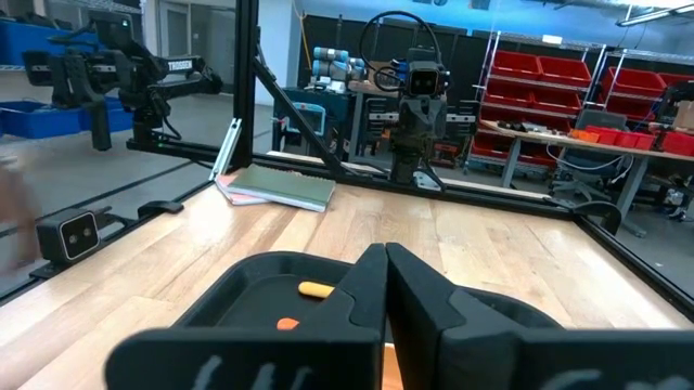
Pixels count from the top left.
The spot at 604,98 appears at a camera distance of 390.7 centimetres.
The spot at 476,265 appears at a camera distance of 48.3 centimetres.
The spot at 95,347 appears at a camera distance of 27.7 centimetres.
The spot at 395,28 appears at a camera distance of 363.6 centimetres.
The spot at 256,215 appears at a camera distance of 55.1 centimetres.
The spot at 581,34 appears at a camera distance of 406.4 centimetres.
